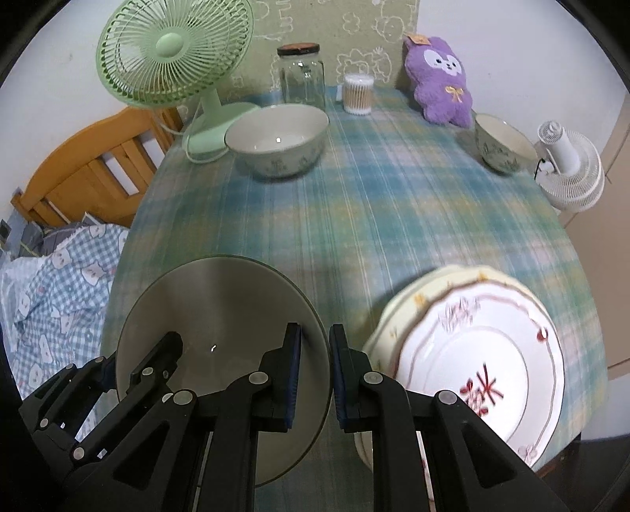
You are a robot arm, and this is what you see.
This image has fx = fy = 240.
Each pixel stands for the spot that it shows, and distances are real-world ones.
what is distance between point (434,158) and point (327,368)
Tell me briefly.
The distance is about 352 mm.

what depth is point (434,158) at
Tell me briefly.
Estimated at 313 mm.

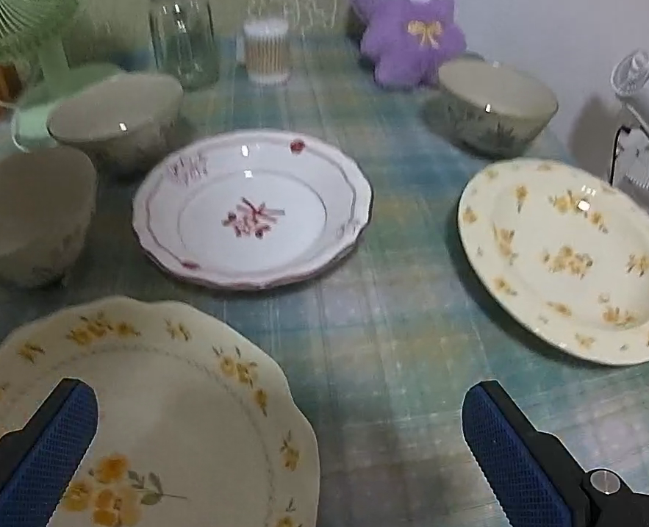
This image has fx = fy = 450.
what is distance between point (62,342) and point (309,16)
Tell me briefly.
The distance is about 551 mm.

what depth is point (525,113) at
Tell me briefly.
Estimated at 421 mm.

